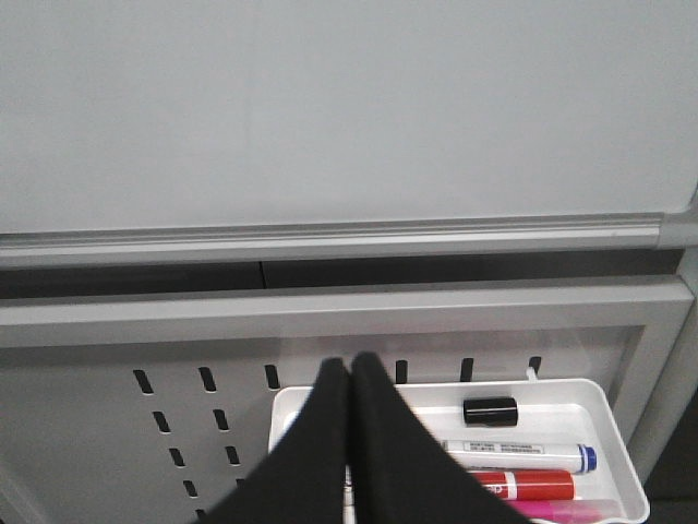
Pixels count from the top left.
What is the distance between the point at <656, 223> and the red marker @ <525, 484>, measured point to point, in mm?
148 mm

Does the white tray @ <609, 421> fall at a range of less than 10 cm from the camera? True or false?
False

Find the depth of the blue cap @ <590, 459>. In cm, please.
29.9 cm

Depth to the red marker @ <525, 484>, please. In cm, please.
28.4 cm

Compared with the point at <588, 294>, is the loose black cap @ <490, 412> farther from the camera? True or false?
True

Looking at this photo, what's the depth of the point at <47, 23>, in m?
0.196 m

